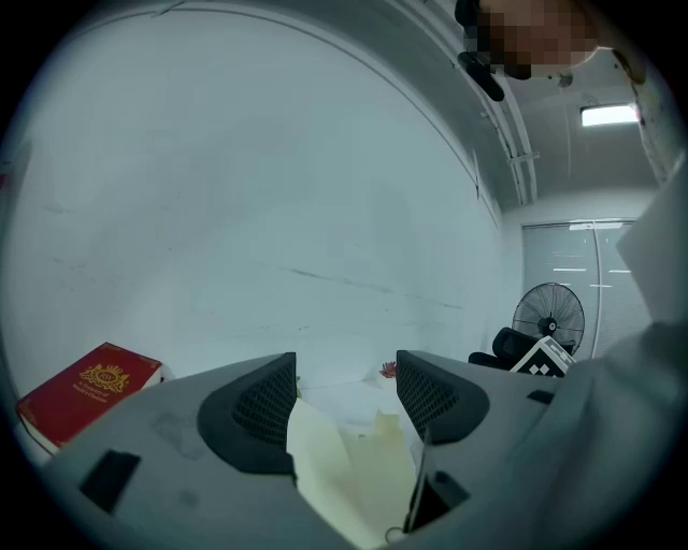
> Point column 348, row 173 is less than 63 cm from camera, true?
Yes
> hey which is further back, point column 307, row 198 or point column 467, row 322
Point column 467, row 322
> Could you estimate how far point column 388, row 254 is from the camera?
Approx. 51.6 cm
